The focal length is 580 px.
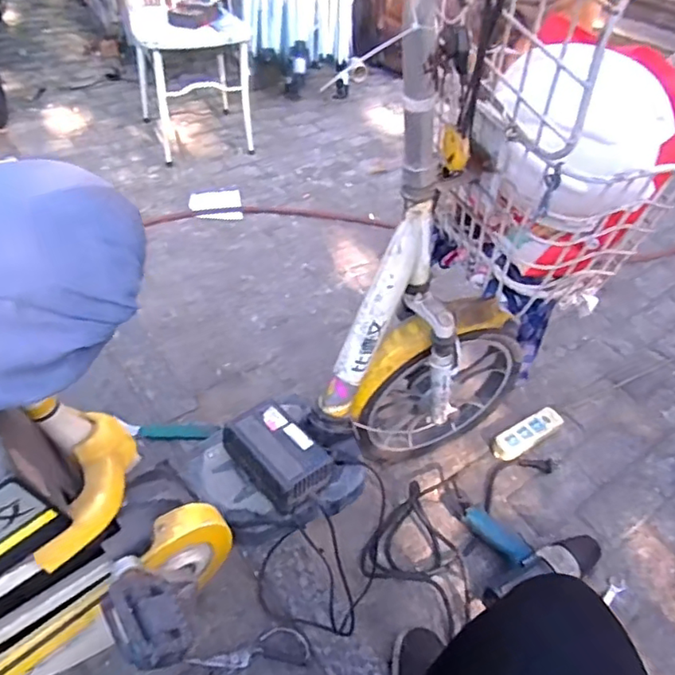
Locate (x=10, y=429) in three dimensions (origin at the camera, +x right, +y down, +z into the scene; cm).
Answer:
(-28.7, 8.1, 51.0)

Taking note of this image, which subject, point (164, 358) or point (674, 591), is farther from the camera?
point (164, 358)

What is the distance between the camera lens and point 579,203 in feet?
2.358

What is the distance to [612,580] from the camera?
1.139m

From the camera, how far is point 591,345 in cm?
164.4

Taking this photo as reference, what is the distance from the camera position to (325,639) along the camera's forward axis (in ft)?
3.293

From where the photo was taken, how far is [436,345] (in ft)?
3.051

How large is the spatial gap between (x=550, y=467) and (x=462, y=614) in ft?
1.346

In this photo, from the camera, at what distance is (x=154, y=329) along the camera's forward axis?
5.061 ft

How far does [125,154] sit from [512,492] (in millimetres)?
1910

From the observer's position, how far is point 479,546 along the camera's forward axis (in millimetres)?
1174

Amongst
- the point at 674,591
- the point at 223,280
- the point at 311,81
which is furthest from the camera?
the point at 311,81

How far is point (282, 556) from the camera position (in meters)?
1.099

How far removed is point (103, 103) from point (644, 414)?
246.3 centimetres

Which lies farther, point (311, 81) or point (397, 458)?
point (311, 81)

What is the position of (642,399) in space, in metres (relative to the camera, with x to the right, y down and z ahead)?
(0.805, 0.165, 1.531)

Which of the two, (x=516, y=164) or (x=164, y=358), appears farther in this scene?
(x=164, y=358)

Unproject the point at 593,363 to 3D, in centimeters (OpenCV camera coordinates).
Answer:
(70.5, 7.1, 159.9)

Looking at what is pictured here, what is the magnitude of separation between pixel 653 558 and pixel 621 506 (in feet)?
0.391

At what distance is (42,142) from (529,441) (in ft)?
6.988

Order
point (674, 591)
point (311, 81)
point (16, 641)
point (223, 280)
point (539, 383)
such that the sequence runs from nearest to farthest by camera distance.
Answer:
point (16, 641), point (674, 591), point (539, 383), point (223, 280), point (311, 81)

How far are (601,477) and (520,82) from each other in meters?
1.005

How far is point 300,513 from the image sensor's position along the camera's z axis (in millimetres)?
865
